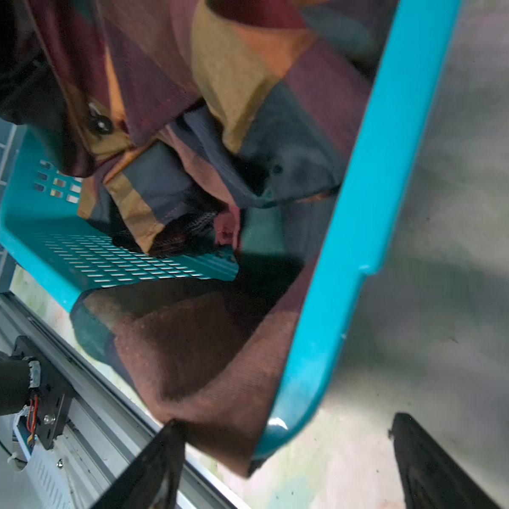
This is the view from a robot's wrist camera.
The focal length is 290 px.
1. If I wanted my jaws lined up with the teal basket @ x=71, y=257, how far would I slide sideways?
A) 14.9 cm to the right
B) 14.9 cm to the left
B) 14.9 cm to the left
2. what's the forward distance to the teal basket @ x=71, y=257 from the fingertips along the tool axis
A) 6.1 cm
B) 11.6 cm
B) 11.6 cm
